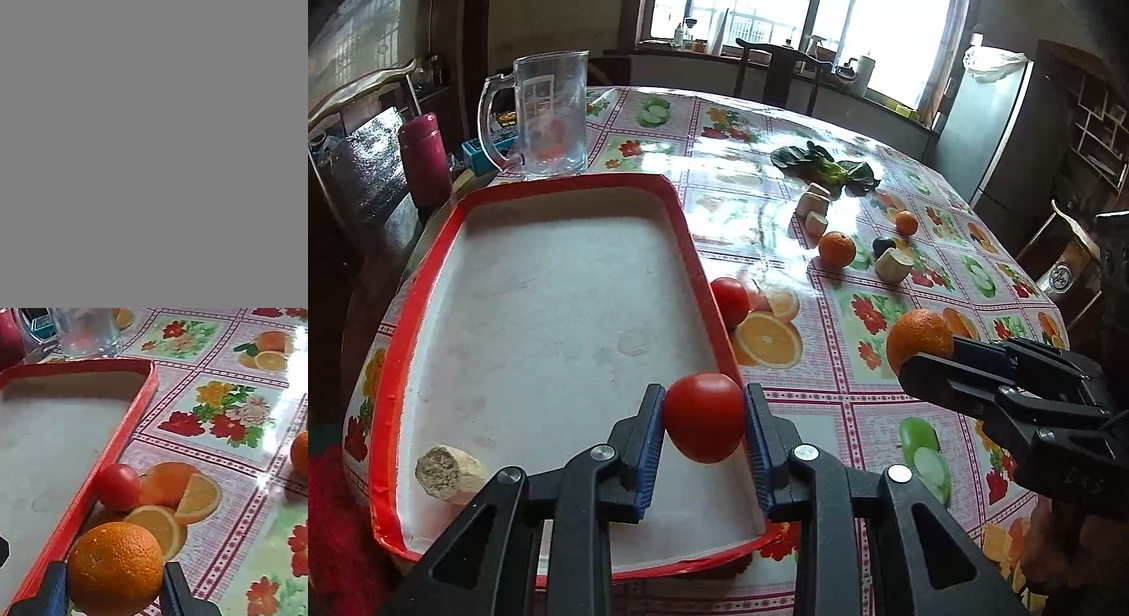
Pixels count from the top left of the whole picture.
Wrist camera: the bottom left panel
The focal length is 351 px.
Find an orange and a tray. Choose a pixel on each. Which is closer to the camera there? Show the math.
Orange: pixel (116, 570), depth: about 10.8 cm
Tray: pixel (120, 436), depth: about 26.6 cm
Depths: 10.8 < 26.6
Closer: orange
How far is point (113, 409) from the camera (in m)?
0.335
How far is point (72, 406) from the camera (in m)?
0.360
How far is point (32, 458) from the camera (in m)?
0.313
